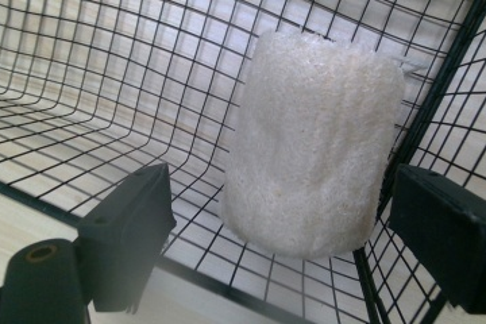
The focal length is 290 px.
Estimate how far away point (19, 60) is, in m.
0.188
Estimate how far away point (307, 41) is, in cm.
9.6
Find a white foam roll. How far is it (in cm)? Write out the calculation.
Position in the image: (313, 145)
Endpoints: (285, 256), (335, 43)
Apparent size = sqrt((335 - 285)^2 + (256 - 43)^2) = 219 px
Real size: about 7.3 cm
Distance = focal length * real size / apparent size = 290 * 7.3 / 219 = 9.7 cm
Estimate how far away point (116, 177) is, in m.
0.189
